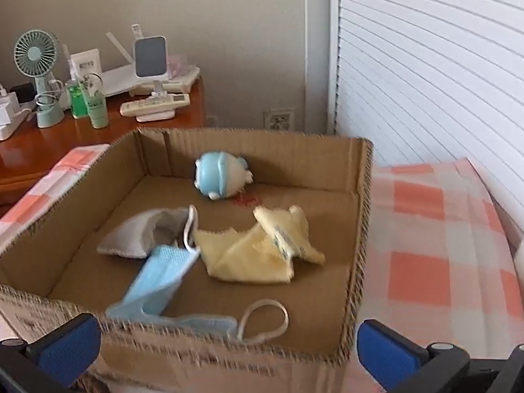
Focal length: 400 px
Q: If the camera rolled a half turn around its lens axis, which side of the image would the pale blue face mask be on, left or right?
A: right
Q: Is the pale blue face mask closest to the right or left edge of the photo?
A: left
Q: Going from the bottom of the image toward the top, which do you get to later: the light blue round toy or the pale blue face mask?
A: the light blue round toy
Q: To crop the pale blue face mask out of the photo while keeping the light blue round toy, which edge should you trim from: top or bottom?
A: bottom
